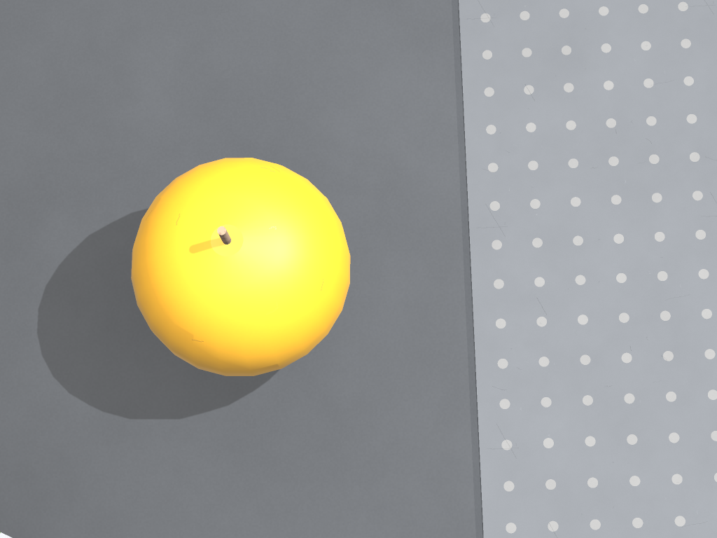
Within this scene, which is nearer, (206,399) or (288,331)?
(288,331)

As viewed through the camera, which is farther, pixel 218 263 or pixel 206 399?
pixel 206 399

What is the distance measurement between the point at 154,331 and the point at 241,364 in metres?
0.028

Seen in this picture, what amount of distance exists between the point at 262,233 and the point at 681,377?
0.921 metres

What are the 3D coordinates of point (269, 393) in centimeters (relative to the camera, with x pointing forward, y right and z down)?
(60.4, -2.7, 3.8)

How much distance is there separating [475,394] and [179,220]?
0.108m

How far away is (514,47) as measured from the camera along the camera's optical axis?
59.39 inches

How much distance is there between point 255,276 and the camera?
1.817ft

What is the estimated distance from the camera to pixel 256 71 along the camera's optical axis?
63.1cm

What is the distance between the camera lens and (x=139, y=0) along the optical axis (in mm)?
640

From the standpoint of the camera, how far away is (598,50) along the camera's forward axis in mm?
1503

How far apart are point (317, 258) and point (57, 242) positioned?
0.103 m

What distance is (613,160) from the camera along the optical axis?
1480 mm

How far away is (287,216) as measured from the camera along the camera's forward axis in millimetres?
560

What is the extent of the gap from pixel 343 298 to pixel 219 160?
2.14 inches

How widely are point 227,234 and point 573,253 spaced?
93.7 centimetres

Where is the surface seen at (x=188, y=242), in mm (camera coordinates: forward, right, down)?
(558, -48, -7)

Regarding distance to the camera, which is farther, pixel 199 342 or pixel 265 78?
pixel 265 78

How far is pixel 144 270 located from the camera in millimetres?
566

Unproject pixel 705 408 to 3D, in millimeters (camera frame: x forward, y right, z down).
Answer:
(1428, 251, 101)

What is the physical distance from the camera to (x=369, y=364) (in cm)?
60.4
